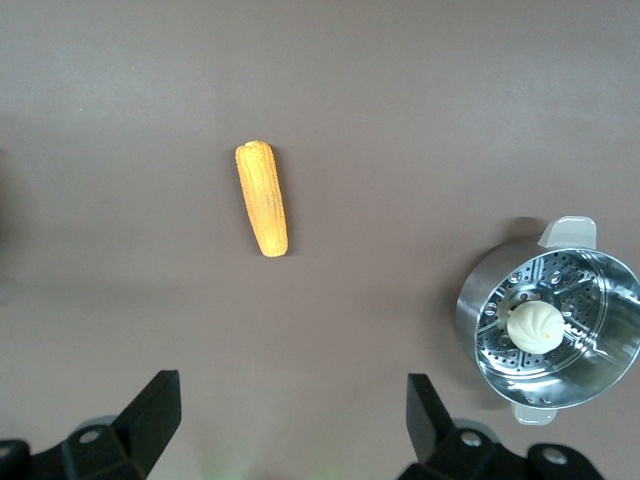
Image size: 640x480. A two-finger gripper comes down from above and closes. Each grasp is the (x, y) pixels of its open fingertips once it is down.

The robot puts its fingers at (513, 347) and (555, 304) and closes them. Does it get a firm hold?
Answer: Yes

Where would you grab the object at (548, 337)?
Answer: [[511, 347], [555, 303]]

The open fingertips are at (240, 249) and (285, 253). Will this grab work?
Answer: No

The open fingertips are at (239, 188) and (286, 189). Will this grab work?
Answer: Yes

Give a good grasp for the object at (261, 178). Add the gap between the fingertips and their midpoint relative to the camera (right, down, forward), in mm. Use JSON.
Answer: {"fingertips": [[240, 203], [289, 195]], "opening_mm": 69, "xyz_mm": [-79, -58, 533]}

